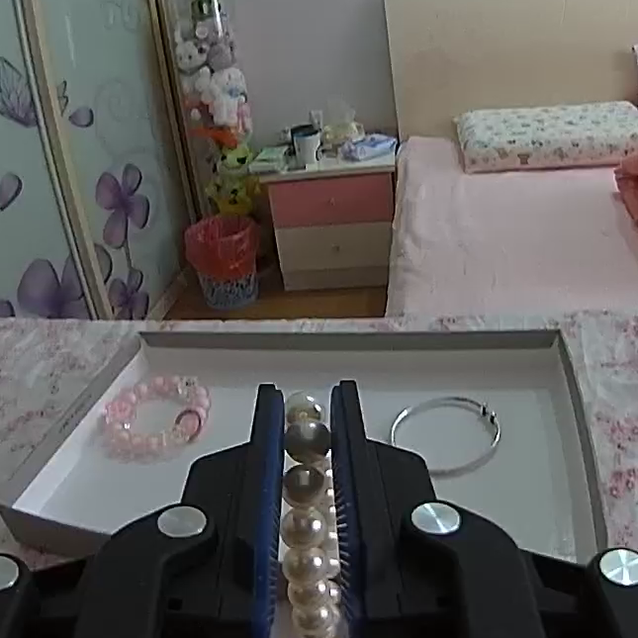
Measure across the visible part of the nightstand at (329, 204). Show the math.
Physical size ≈ 47.1 cm
Edges: (327, 158), (333, 288)
Apparent size = √((333 - 327)² + (288 - 158)²) = 130 px
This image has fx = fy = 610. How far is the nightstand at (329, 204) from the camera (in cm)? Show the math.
Distance = focal length · physical size / apparent size = 610 · 47.1 / 130 = 221.0 cm
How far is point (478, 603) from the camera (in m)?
0.057
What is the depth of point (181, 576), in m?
0.068
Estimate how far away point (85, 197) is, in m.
1.773
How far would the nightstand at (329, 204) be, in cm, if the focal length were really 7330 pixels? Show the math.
Distance = focal length · physical size / apparent size = 7330 · 47.1 / 130 = 2655.7 cm
